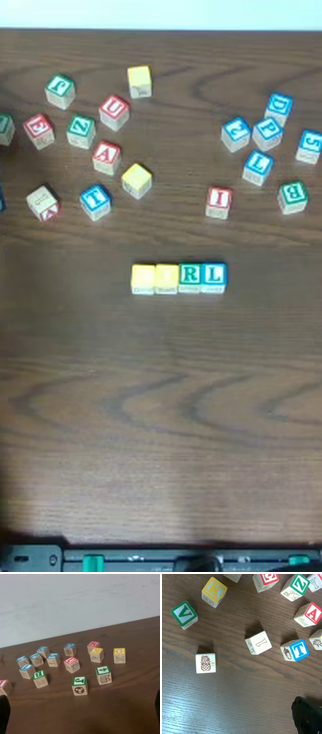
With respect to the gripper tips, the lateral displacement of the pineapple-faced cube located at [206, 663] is 23 mm left.
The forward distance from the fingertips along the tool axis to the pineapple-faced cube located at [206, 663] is 124 mm.
